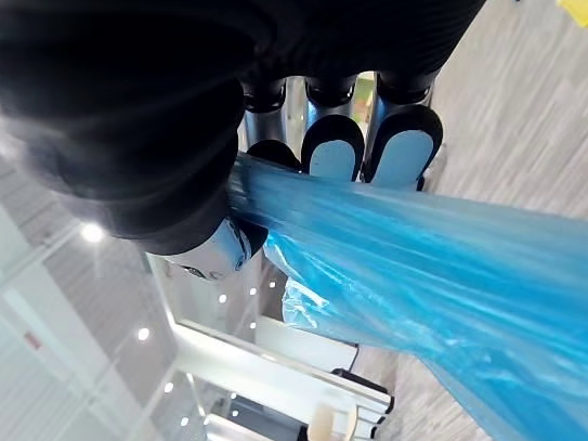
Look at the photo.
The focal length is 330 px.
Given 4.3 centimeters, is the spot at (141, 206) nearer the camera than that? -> No
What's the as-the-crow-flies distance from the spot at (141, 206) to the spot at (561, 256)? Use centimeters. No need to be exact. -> 9 centimeters
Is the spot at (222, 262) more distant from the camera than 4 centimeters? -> Yes
